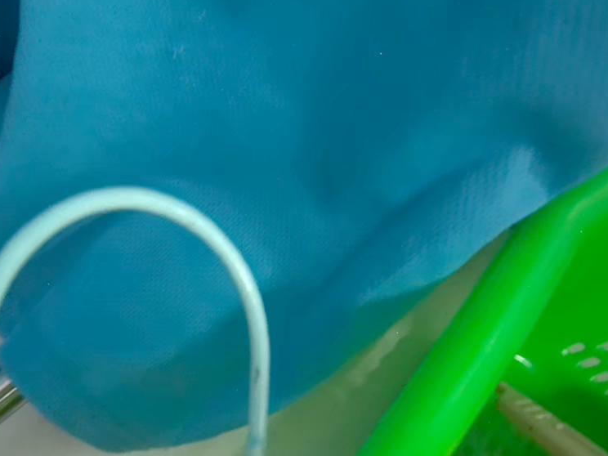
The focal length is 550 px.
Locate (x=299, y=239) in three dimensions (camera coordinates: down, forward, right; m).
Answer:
(0.004, 0.177, -0.003)

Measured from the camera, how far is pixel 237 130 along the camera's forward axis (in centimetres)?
17.1

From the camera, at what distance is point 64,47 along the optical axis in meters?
0.140

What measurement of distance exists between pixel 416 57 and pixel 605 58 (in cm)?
3.3

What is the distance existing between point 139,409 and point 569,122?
0.130m

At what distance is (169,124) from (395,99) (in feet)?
0.224

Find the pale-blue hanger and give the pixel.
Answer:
(259,364)

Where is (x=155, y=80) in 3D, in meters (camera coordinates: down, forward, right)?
(-0.040, 0.161, -0.044)

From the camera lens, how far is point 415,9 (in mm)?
127

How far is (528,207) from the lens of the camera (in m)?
0.147

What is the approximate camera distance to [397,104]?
5.52 inches

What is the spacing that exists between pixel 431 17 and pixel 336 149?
41 mm

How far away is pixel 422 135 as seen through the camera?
5.53 inches

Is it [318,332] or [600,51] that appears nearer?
[600,51]

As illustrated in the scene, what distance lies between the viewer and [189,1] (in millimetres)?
151

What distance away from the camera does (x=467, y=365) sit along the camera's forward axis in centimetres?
14.2
